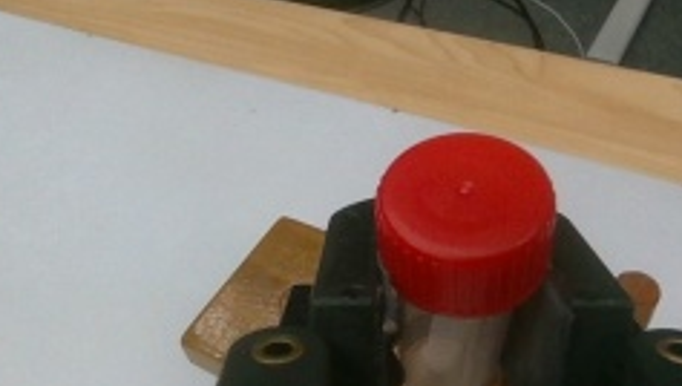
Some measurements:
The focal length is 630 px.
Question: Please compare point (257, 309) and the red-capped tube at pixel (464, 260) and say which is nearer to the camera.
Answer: red-capped tube at pixel (464, 260)

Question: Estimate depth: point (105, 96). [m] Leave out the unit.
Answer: 0.331

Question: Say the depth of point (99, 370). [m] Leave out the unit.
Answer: 0.216

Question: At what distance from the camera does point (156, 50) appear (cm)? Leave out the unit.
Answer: 35.7

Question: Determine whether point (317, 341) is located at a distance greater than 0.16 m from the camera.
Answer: No.

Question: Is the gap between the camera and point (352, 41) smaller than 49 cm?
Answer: Yes.

